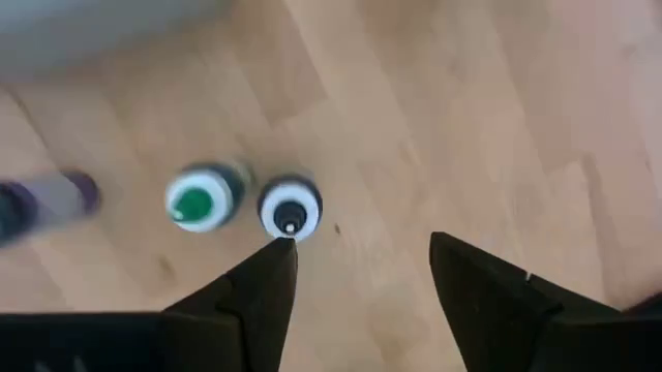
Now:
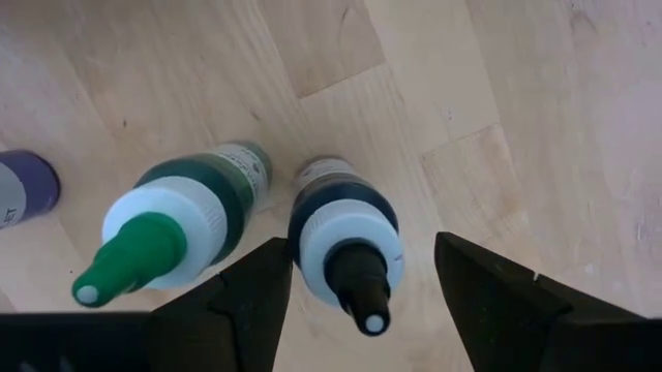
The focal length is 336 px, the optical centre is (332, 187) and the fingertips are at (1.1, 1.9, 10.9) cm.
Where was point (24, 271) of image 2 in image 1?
[71, 261]
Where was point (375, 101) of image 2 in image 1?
[324, 127]
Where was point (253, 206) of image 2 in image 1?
[244, 197]
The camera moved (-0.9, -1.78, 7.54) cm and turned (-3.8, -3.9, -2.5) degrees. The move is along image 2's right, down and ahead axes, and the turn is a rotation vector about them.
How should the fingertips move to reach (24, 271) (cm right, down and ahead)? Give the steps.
Match in image 1: (71, 261)
Lens distortion: small
Corrected for the turn = (71, 261) rotated by (3.8, 3.9, 2.5) degrees = (106, 225)
Parallax in x = 106 - 24 = 82 px
Pixels from centre = 106 - 332 = -226 px
Depth = (focal length * move right - pixels from centre * move ahead) / parallax = (336 * (-0.9) - (-226) * 7.54) / 82 = (-302.4 - (-1704.04)) / 82 = 1401.64 / 82 = 17.1 cm
Right of the camera ≈ -15.9 cm
Down from the camera ≈ 4.3 cm
From the fingertips = (right, down, depth) - fingertips = (-15.9, 4.3, 17.1) - (1.1, 1.9, 10.9) = (-17.0, 2.4, 6.2) cm
Between the fingers? no
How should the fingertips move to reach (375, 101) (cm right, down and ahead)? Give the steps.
Match in image 1: (324, 127)
Lens distortion: small
Corrected for the turn = (324, 127) rotated by (3.8, 3.9, 2.5) degrees = (350, 104)
Parallax in x = 350 - 375 = -25 px
Pixels from centre = 350 - 332 = 18 px
Depth = (focal length * move right - pixels from centre * move ahead) / parallax = (336 * (-0.9) - 18 * 7.54) / (-25) = (-302.4 - 135.72) / (-25) = -438.12 / (-25) = 17.5 cm
Right of the camera = (x - centre x) * depth / focal length = (375 - 332) * 17.5 / 336 = 2.2 cm
Down from the camera = (y - centre y) * depth / focal length = (101 - 187) * 17.5 / 336 = -4.5 cm
From the fingertips = (right, down, depth) - fingertips = (2.2, -4.5, 17.5) - (1.1, 1.9, 10.9) = (1.1, -6.4, 6.6) cm
Between the fingers? no
